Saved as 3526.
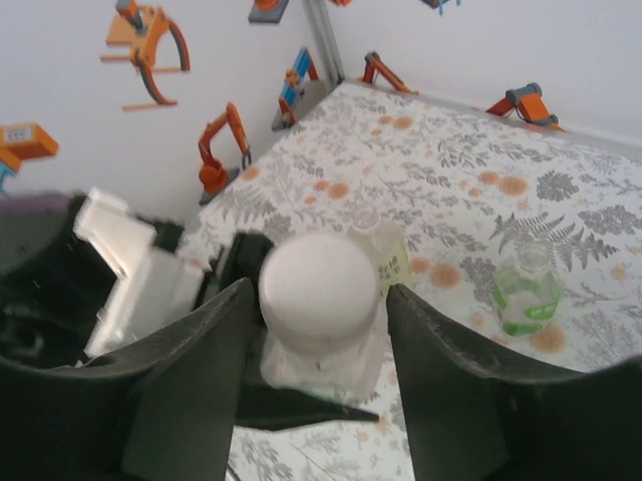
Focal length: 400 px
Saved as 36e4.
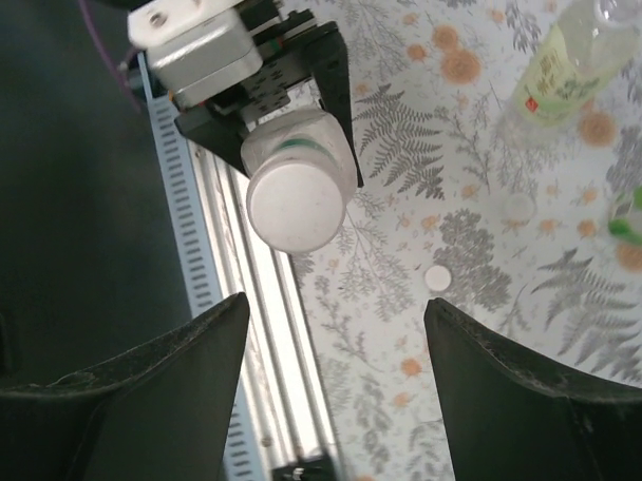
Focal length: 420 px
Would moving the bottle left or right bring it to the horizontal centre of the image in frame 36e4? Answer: left
